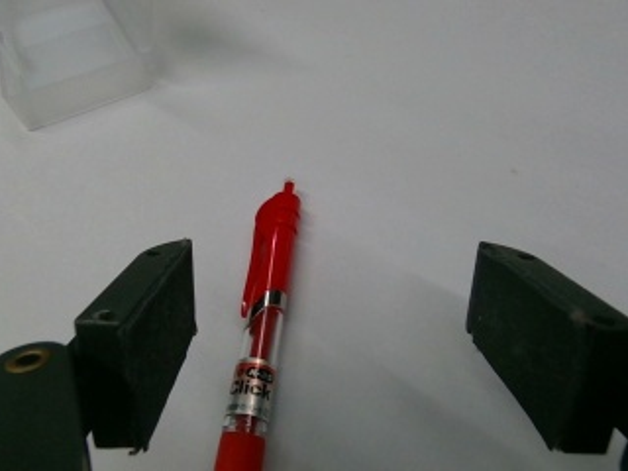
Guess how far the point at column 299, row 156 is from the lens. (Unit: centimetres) 19.0 cm
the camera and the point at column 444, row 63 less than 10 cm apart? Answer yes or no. no
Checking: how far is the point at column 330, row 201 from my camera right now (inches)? 6.7 in
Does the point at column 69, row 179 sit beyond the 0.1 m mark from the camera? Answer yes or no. yes
